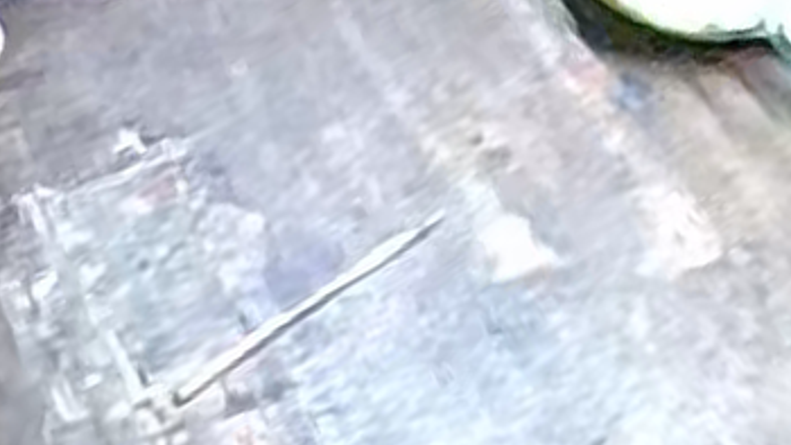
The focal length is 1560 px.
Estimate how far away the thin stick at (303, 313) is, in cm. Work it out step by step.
Endpoints: (169, 402), (441, 214)
Real size ≈ 9.4 cm
Size in pixels = √((441 - 169)² + (402 - 214)²) = 331 px
Distance from the camera = focal length · real size / size in pixels = 1560 · 9.4 / 331 = 44.3 cm
